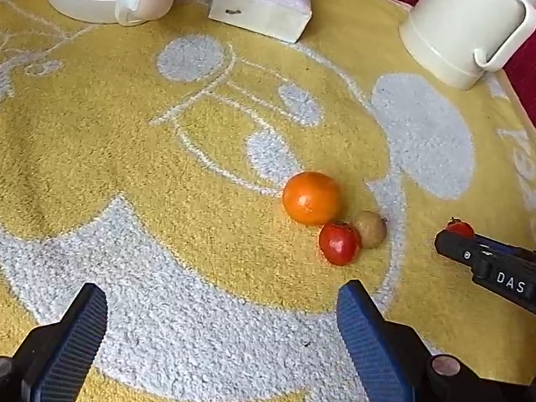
depth reading for the orange fruit near (312, 199): 25.0 cm
the tan round fruit near (365, 222) camera distance: 25.9 cm
the tissue pack distance from viewpoint: 33.7 cm
